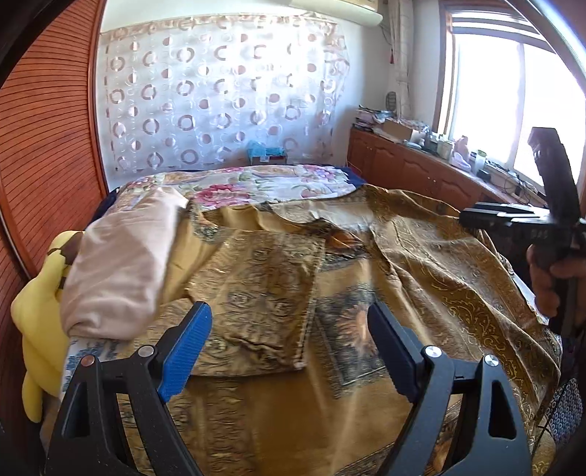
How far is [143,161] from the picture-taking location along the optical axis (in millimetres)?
1610

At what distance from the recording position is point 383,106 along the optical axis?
6.500 feet

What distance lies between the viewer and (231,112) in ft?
5.46

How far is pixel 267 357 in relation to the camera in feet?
0.53

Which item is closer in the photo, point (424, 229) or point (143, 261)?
point (143, 261)

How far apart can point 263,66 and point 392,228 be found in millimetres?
1875

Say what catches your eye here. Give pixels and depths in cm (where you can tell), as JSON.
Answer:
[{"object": "yellow cloth", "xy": [35, 330]}, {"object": "louvred wooden wardrobe", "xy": [46, 164]}, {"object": "pink cloth", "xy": [120, 267], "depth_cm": 18.7}, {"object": "cluttered wooden cabinet", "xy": [412, 164], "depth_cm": 145.7}]

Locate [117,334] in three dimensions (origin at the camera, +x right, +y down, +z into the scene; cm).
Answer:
(-15.8, 8.6, 14.8)

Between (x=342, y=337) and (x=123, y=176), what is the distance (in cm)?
221.8

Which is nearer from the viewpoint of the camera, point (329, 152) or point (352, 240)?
point (352, 240)

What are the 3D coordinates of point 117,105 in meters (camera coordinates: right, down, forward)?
(-1.450, -1.127, 1.241)

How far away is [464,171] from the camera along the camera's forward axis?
1.15 metres

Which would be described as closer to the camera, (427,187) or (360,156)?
(427,187)

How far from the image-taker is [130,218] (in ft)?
0.79

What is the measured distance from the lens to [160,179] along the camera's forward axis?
111.3 cm

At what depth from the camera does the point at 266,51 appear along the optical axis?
1425mm

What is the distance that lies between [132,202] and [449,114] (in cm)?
231.9

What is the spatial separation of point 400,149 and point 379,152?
254 mm
